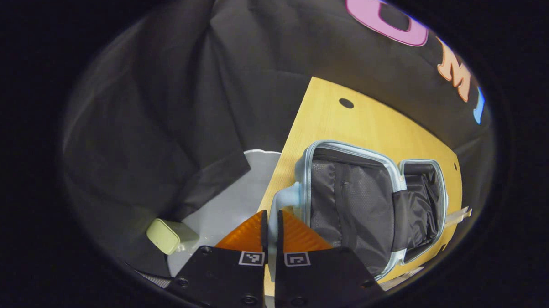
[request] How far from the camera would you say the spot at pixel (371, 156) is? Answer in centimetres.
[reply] Maybe 21.3 cm.
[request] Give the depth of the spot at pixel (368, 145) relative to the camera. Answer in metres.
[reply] 0.321 m, roughly.
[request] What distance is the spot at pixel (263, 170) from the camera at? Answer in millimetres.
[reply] Roughly 1017 mm.
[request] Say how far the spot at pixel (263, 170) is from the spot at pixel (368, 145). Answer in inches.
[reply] Straight line: 30.8 in.
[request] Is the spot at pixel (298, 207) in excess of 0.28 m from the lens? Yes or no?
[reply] No
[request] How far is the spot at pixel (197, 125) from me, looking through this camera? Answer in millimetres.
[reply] I'd estimate 592 mm.
